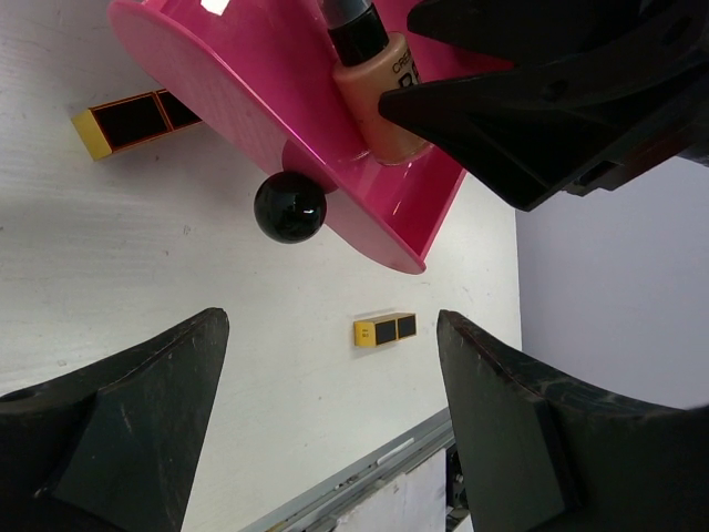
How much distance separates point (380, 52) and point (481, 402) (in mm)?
152

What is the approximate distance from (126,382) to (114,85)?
0.213 meters

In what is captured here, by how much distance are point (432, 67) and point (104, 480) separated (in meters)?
0.261

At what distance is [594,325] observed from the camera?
766mm

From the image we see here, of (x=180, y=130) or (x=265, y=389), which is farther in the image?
(x=265, y=389)

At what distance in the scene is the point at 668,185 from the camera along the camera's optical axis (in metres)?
0.693

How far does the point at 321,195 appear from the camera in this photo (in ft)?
0.601

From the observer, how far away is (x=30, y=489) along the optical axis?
6.2 cm

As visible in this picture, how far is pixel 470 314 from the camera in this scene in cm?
60.2

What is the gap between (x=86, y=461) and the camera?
0.071 metres

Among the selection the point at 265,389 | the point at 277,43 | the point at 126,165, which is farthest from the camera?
the point at 265,389

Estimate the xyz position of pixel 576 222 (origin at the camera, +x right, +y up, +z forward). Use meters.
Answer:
(0.413, 0.086, 0.775)

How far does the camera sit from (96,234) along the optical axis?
227 mm

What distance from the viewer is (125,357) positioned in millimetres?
98

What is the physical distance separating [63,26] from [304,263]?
20.7cm

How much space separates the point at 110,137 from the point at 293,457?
0.829 ft

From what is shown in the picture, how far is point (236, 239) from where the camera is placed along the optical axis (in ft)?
0.979

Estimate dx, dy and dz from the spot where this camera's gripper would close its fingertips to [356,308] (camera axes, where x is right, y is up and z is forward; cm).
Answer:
(1.4, -1.9, 25.1)

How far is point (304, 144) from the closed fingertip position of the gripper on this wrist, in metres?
0.063

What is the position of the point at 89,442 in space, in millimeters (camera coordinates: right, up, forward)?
(-43, -29, 72)

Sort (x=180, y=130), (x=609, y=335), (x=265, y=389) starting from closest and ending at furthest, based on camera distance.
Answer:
(x=180, y=130) → (x=265, y=389) → (x=609, y=335)

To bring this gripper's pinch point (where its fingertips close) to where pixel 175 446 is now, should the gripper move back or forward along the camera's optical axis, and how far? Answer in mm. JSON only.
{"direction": "back", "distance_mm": 43}

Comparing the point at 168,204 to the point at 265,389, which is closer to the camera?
the point at 168,204

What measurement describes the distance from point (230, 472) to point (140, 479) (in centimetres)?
22.2

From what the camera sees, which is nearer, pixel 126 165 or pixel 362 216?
pixel 362 216

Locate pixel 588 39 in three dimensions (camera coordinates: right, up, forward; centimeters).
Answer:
(10.2, 9.7, 18.0)

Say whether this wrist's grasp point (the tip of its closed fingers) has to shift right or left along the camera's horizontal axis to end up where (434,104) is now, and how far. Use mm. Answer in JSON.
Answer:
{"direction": "right", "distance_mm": 40}
